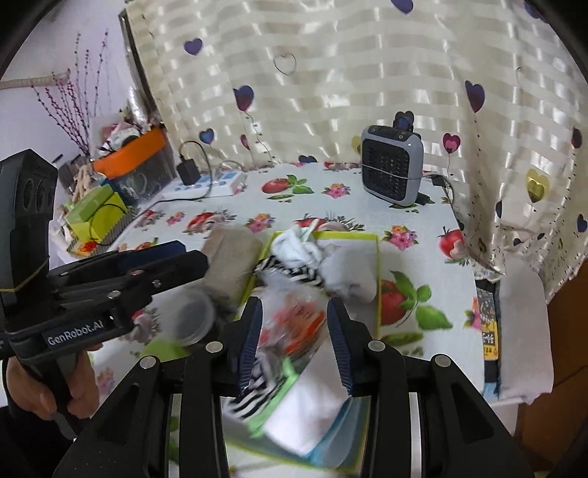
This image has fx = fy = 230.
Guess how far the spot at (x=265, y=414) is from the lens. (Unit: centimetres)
15.5 cm
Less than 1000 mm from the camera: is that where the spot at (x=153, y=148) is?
yes
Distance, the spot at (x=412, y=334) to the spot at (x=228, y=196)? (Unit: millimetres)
468 mm
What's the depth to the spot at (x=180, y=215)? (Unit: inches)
19.6 in
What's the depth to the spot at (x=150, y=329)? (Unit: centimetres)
28.3 cm
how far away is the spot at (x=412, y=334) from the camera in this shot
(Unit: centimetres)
21.4 cm
